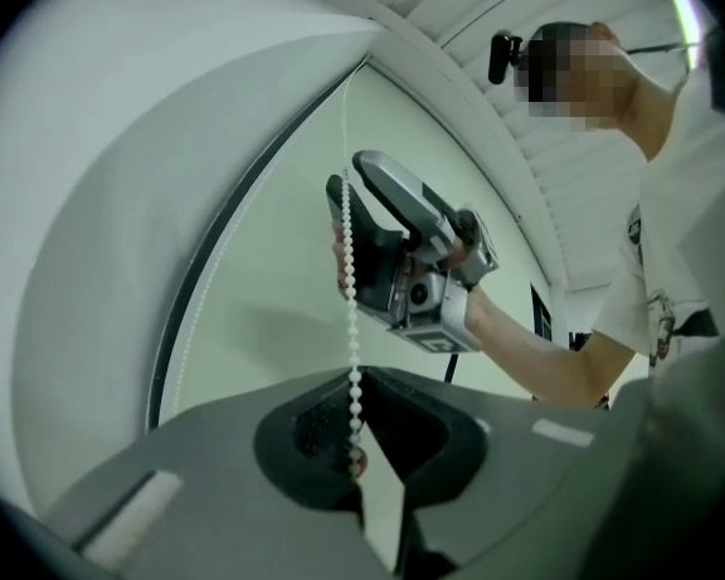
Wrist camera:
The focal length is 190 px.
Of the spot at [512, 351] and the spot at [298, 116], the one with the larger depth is the spot at [298, 116].
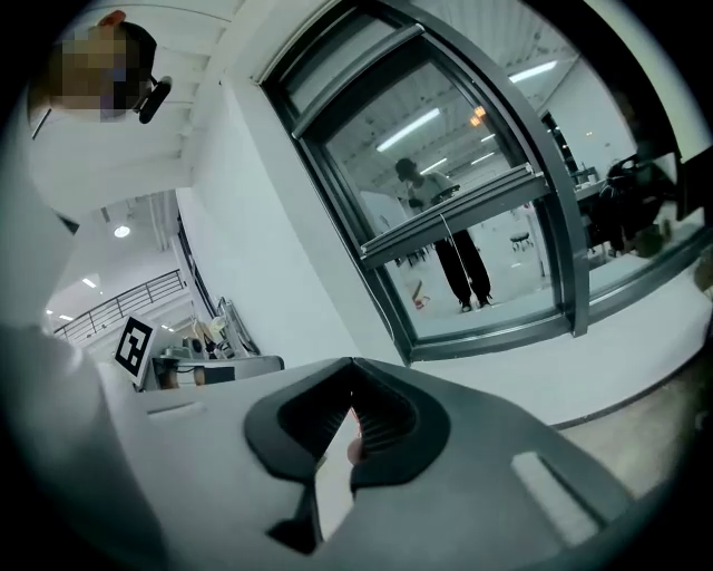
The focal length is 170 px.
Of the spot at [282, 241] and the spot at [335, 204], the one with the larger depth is the spot at [335, 204].
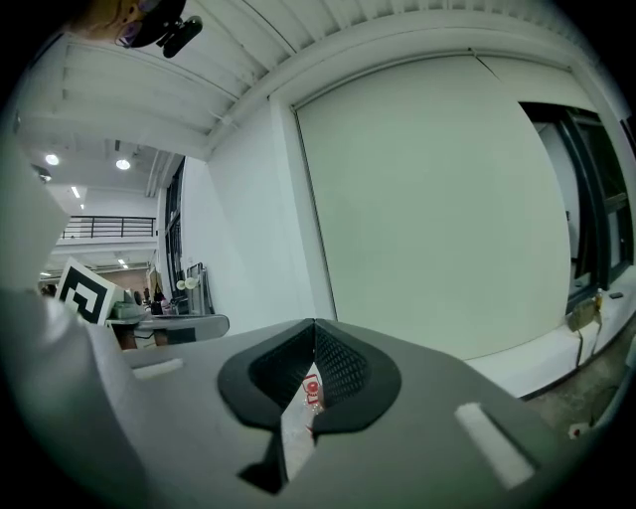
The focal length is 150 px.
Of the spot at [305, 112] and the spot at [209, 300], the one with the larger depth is the spot at [209, 300].
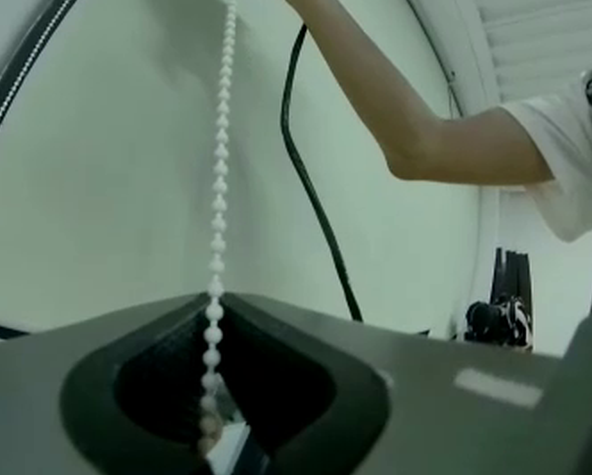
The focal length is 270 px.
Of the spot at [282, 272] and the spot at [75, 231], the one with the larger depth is the spot at [282, 272].
